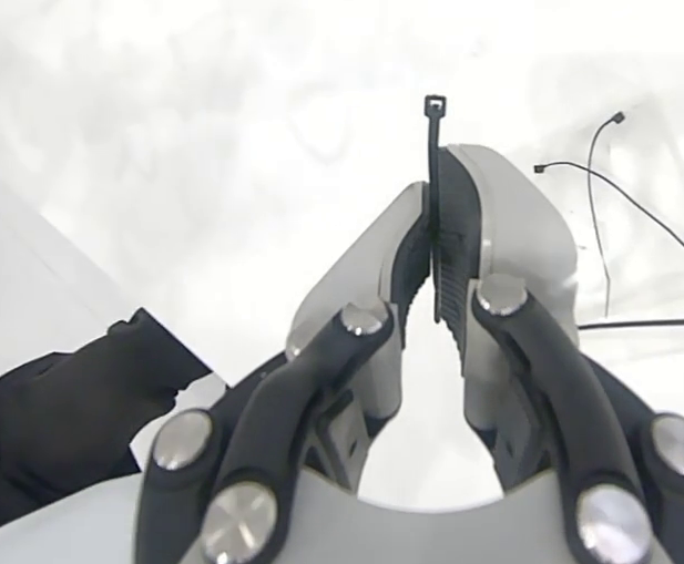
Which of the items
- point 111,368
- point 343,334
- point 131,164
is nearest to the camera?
point 343,334

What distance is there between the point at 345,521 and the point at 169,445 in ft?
0.093

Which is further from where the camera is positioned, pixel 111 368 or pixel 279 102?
pixel 111 368

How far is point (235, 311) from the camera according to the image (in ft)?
1.229

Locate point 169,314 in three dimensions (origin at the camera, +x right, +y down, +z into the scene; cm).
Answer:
(-12.7, 1.8, 42.2)

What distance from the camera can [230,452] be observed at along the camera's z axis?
0.077 meters

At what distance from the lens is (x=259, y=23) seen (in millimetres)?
281

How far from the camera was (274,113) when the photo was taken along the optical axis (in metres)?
0.297

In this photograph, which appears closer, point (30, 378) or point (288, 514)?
point (288, 514)

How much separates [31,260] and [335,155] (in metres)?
2.210

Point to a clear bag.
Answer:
(652, 180)

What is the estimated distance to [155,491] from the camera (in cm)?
7.9

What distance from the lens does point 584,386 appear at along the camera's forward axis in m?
0.072

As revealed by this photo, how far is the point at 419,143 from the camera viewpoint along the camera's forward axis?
0.807 feet

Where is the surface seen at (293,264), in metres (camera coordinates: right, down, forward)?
(-0.028, -0.015, 0.327)

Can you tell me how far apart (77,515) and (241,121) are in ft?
0.950

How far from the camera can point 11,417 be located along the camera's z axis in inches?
36.44

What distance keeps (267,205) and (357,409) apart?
247 millimetres
